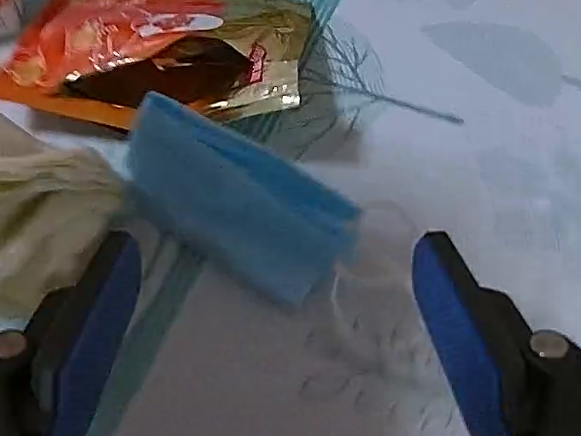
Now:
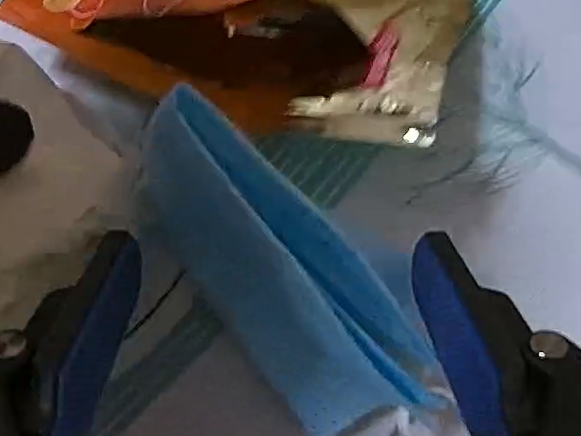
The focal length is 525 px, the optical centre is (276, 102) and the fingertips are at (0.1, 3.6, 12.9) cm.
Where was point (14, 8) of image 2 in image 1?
out of view
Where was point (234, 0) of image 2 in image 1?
[156, 50]
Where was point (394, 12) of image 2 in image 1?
[259, 35]
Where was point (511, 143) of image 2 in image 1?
[359, 103]
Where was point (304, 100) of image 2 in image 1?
[215, 103]
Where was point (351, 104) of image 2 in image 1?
[245, 97]
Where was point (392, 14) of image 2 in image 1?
[258, 37]
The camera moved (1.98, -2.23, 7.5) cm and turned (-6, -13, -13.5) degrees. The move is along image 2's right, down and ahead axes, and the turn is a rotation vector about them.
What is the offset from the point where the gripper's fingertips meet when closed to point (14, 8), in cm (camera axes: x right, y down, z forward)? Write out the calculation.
Same point in image 1: out of view, so can't triangulate
Estimated depth: about 16.3 cm
Right of the camera: about -9.0 cm
Down from the camera: about -3.2 cm
From the fingertips = (right, down, depth) - fingertips = (-9.0, -3.2, 16.3) - (0.1, 3.6, 12.9) = (-9.1, -6.8, 3.4) cm
Would the fingertips close on that exact spot? no
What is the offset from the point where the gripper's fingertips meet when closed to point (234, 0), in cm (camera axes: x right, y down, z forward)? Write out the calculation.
Same point in image 1: (156, 50)
Lens distortion: small
Corrected for the turn = (156, 50) rotated by (6, 13, 13.5) degrees = (297, -17)
Disparity in x = 297 - 234 = 63 px
Pixels from centre = 297 - 276 = 21 px
Depth = (focal length * move right - pixels from centre * move ahead) / disparity = (525 * 1.98 - 21 * 7.5) / 63 = (1039.5 - 157.5) / 63 = 882 / 63 = 14.0 cm
Right of the camera = (x - centre x) * depth / focal length = (234 - 276) * 14.0 / 525 = -1.1 cm
Down from the camera = (y - centre y) * depth / focal length = (0 - 102) * 14.0 / 525 = -2.7 cm
From the fingertips = (right, down, depth) - fingertips = (-1.1, -2.7, 14.0) - (0.1, 3.6, 12.9) = (-1.2, -6.3, 1.1) cm
Would the fingertips close on that exact spot? no
